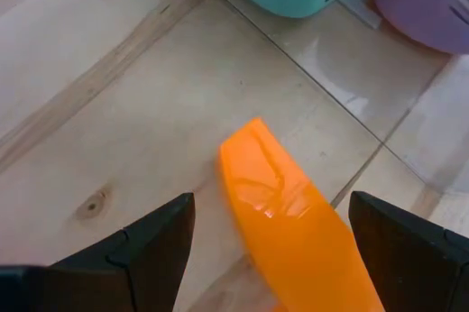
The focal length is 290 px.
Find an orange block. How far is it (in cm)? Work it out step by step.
Position in the image: (298, 238)
Edges: (253, 260), (329, 206)
Size in pixels = √((329 - 253)² + (260 - 206)²) = 93 px
Real size ≈ 3.4 cm
Distance from the camera = focal length · real size / size in pixels = 290 · 3.4 / 93 = 10.6 cm
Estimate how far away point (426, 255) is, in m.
0.067
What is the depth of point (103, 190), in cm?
12.4
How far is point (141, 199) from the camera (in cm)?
12.6
